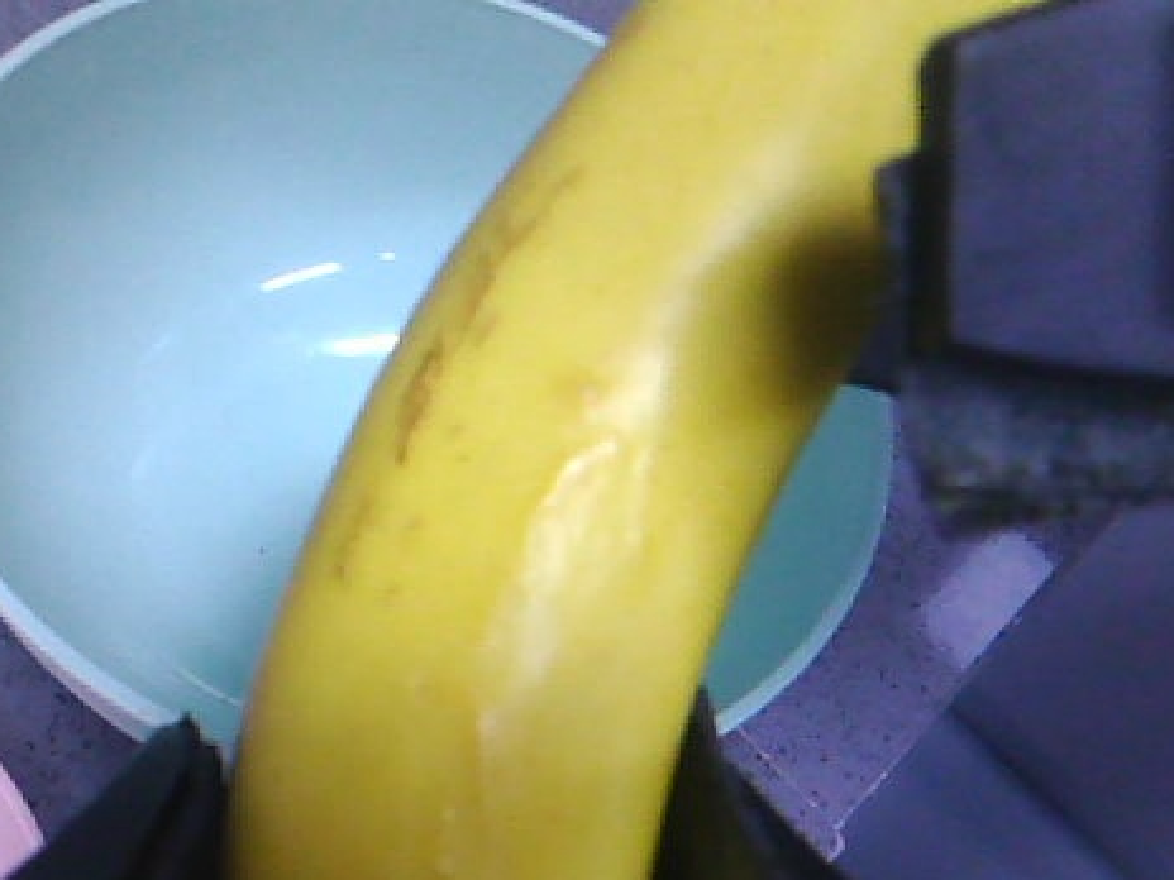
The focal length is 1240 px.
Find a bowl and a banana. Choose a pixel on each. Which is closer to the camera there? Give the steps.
Bowl: pixel (165, 238), depth ≈ 30.1 cm
Banana: pixel (611, 378), depth ≈ 9.6 cm
Depths: 9.6 < 30.1
Closer: banana
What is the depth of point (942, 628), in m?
0.348
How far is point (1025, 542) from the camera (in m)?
0.369
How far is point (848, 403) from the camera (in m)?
0.259
